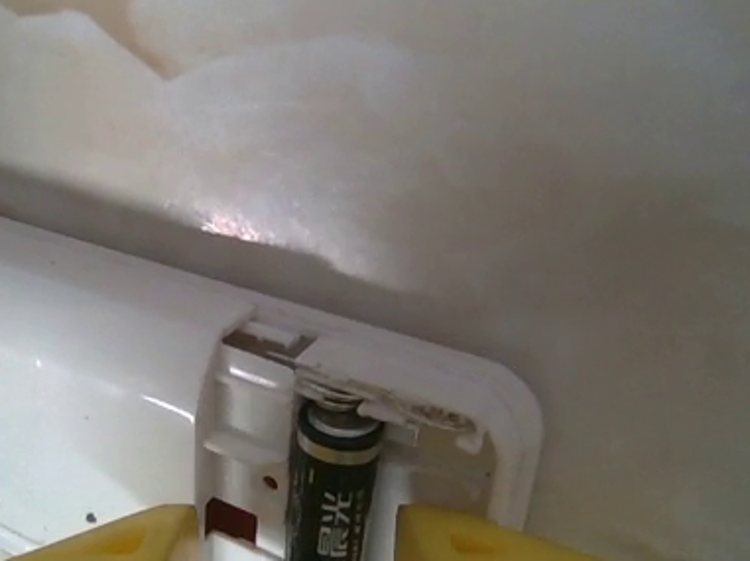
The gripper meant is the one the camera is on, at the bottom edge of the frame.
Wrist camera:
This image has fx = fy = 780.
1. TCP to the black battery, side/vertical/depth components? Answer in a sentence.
My fingers reach the black battery once I move 0.4 centimeters to the right, 0.1 centimeters down and 0.2 centimeters back.
